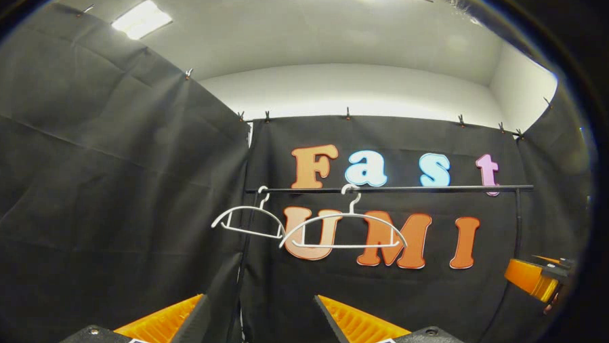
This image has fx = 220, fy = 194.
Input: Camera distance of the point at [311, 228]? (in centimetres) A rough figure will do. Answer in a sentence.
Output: It's about 111 centimeters away.
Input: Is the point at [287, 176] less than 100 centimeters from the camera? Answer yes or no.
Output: no
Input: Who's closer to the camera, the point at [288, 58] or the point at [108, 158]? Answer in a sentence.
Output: The closer one is the point at [108, 158].
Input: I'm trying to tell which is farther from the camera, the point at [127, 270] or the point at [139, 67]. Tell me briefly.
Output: the point at [139, 67]
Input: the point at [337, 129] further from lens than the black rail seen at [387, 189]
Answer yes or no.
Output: yes
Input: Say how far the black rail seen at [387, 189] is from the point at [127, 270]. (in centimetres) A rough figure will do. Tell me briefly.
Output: Around 90 centimeters.
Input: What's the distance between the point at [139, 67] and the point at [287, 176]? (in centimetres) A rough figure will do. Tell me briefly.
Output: Looks like 104 centimeters.
